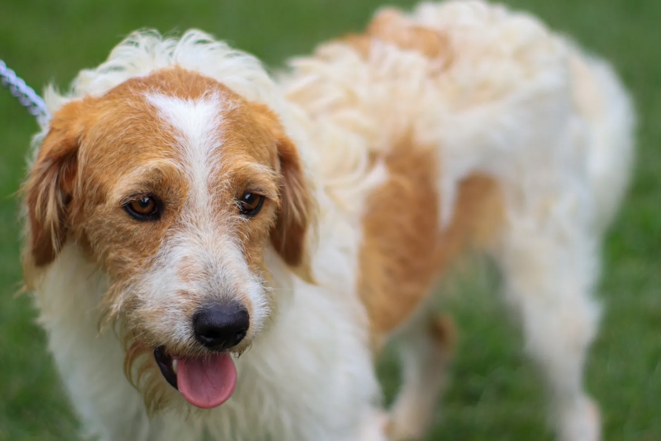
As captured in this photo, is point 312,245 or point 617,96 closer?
point 312,245

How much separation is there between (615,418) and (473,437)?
2.76ft

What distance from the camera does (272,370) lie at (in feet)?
8.98

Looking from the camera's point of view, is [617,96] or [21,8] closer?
[617,96]

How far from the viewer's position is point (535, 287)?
3.92 metres

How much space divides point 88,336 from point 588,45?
8.14 m

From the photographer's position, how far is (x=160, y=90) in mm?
2488

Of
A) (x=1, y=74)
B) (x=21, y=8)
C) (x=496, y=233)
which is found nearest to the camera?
(x=1, y=74)

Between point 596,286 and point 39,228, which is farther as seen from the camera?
point 596,286

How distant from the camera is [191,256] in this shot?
90.8 inches

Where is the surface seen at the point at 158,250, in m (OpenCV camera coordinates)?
(-0.53, 0.09, 2.35)

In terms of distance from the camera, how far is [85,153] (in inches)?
95.7

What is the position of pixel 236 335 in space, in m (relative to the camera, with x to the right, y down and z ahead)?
(-0.28, 0.34, 2.30)

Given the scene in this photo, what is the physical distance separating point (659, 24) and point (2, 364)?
8858 millimetres

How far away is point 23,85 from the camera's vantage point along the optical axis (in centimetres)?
307

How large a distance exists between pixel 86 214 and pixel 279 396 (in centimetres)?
94

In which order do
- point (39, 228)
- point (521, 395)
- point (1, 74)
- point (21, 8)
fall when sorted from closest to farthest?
point (39, 228), point (1, 74), point (521, 395), point (21, 8)

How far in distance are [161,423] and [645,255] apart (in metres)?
4.32

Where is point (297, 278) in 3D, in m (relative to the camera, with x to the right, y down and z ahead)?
(-0.12, 0.22, 2.87)

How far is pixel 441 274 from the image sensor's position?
12.7ft

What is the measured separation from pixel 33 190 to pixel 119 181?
0.35 m

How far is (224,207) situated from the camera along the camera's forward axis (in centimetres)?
240

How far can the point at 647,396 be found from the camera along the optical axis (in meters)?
4.59
